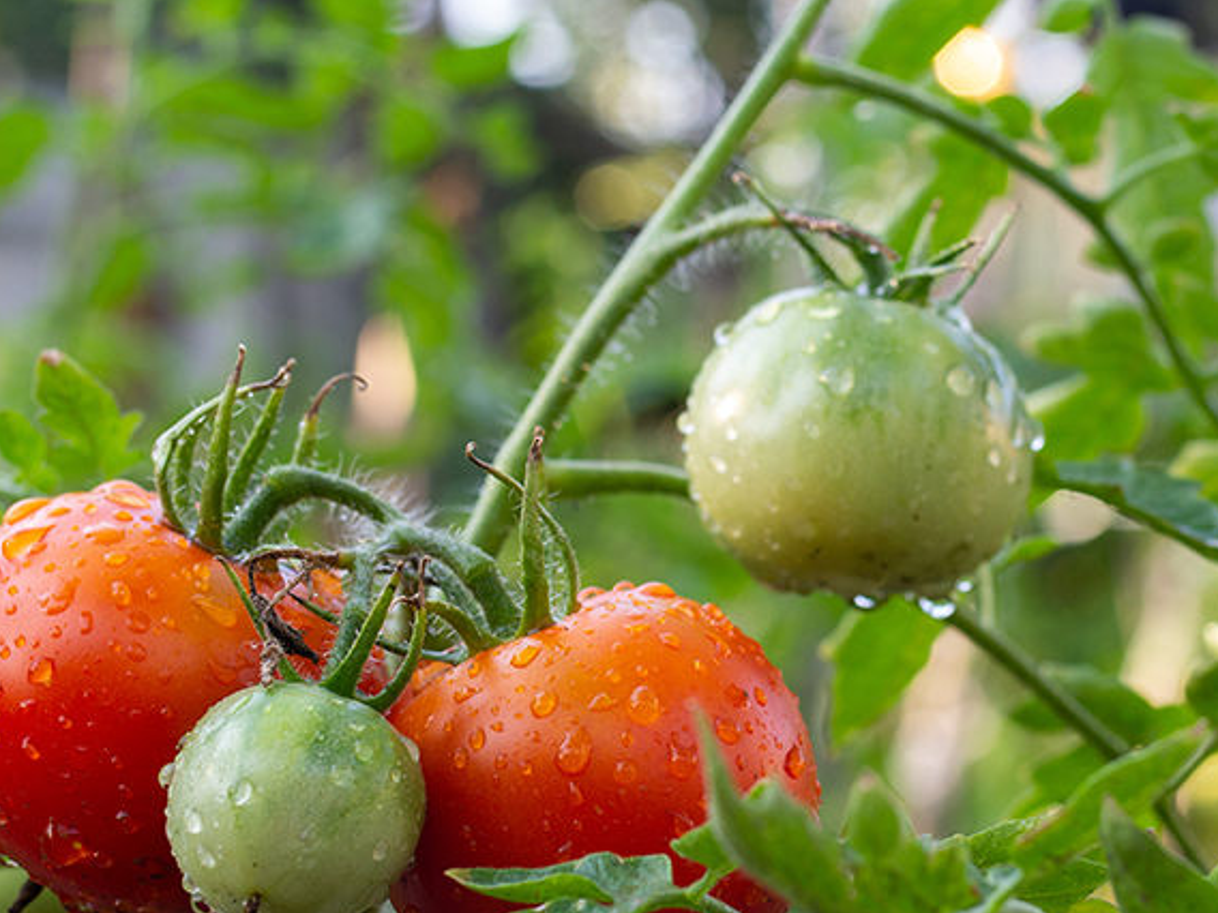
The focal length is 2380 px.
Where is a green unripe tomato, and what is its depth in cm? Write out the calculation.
Location: (856, 446)
Endpoints: (685, 412), (1028, 481)
Apparent size = √((1028 - 685)² + (481 - 412)²) = 350 px
Physical size ≈ 5.4 cm
Distance = focal length · physical size / apparent size = 2380 · 5.4 / 350 = 36.7 cm
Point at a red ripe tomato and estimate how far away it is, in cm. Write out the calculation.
Location: (84, 693)
Endpoints: (76, 911), (88, 491)
Apparent size = √((88 - 76)² + (911 - 491)²) = 420 px
Physical size ≈ 6.1 cm
Distance = focal length · physical size / apparent size = 2380 · 6.1 / 420 = 34.6 cm
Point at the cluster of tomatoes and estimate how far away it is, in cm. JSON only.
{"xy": [481, 744], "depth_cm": 33.8}
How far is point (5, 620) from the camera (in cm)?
34.3
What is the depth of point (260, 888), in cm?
31.7
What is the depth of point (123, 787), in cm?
34.0
